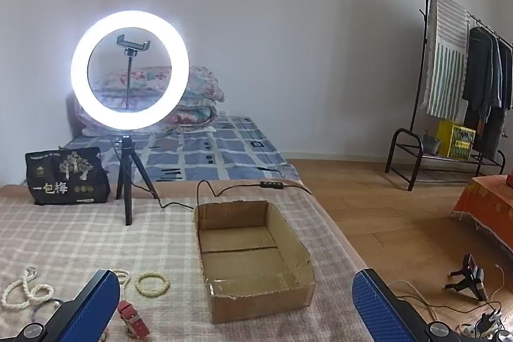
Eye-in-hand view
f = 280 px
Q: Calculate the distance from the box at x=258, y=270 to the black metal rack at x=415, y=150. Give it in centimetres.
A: 181.8
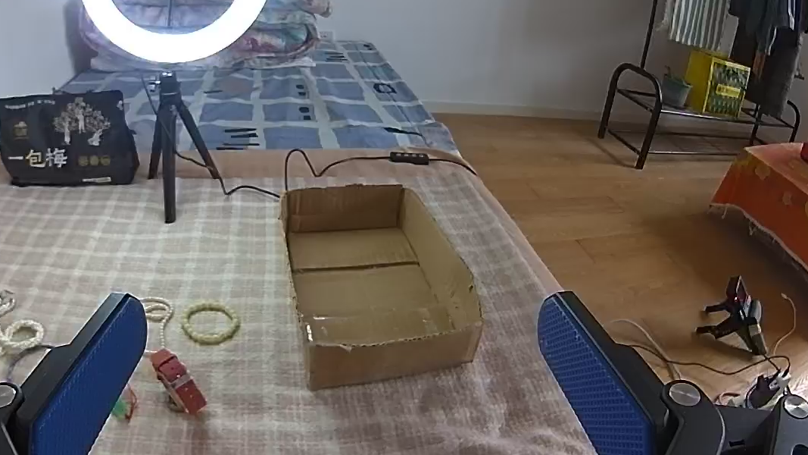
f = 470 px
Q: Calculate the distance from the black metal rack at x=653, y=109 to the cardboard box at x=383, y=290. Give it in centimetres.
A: 164.6
